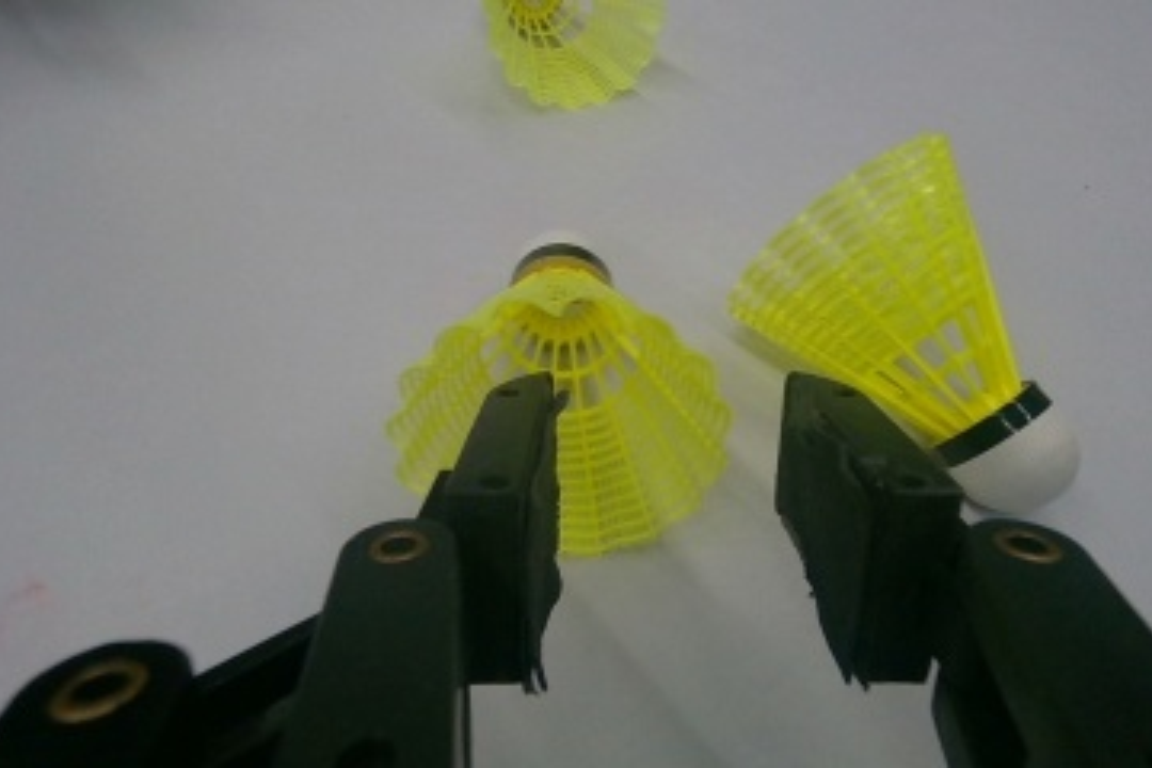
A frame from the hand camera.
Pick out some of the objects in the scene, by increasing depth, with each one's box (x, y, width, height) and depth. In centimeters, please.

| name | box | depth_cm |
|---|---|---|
| yellow shuttlecock | [730, 134, 348, 378] | 14.6 |
| yellow shuttlecock | [387, 243, 343, 311] | 16.6 |

